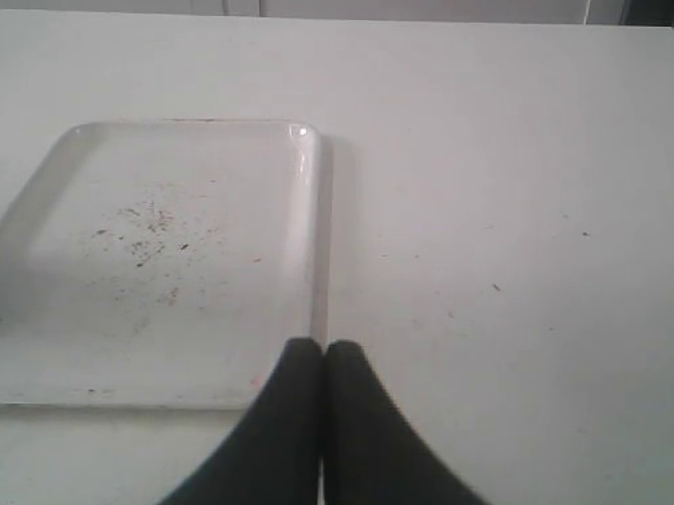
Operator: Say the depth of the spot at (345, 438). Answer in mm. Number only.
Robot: 87
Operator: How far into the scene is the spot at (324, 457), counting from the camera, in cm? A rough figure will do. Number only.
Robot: 10
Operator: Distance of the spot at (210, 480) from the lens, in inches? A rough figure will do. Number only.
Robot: 3
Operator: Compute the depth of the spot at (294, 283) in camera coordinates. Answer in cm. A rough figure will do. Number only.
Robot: 37
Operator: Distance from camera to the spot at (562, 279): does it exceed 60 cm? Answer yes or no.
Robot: No
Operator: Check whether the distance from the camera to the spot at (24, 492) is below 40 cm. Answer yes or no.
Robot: Yes
